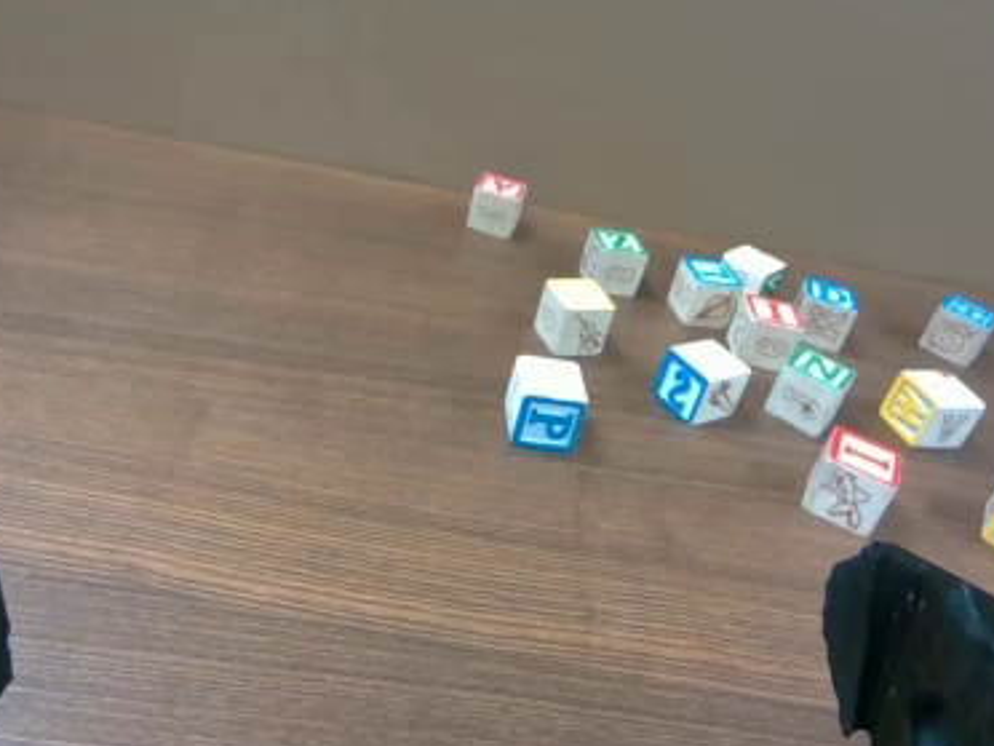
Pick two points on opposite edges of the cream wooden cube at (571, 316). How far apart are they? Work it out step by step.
Physical size ≈ 3.8 cm
Edges: (538, 316), (610, 316)
Apparent size = 610 - 538 = 72 px
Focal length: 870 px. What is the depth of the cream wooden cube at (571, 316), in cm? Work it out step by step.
Depth = focal length × physical size / apparent size = 870 × 3.8 / 72 = 45.9 cm
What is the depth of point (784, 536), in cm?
37.2
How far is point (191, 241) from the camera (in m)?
0.498
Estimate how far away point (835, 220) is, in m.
0.634
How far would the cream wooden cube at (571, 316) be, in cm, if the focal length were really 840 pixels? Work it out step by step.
Depth = focal length × physical size / apparent size = 840 × 3.8 / 72 = 44.3 cm
